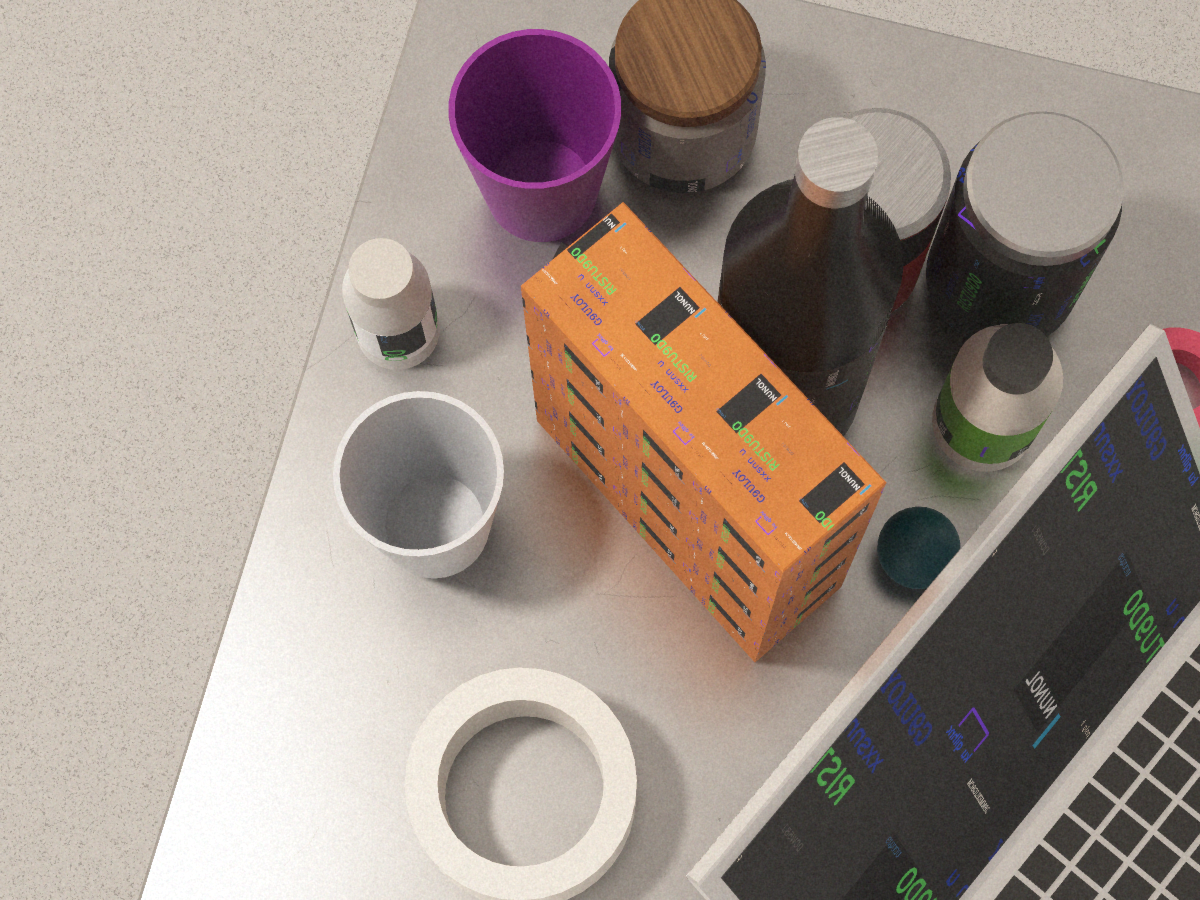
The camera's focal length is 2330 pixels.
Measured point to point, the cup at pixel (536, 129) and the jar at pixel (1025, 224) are 27.0 centimetres apart.
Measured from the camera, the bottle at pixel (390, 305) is 109.3 centimetres away.
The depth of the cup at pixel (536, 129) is 118.5 centimetres.
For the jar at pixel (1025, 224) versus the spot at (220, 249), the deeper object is the spot at (220, 249).
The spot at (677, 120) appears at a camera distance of 110.6 centimetres.
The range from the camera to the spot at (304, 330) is 200.2 centimetres.
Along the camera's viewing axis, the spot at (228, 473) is 196.9 centimetres out.
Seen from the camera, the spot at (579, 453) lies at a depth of 112.4 centimetres.
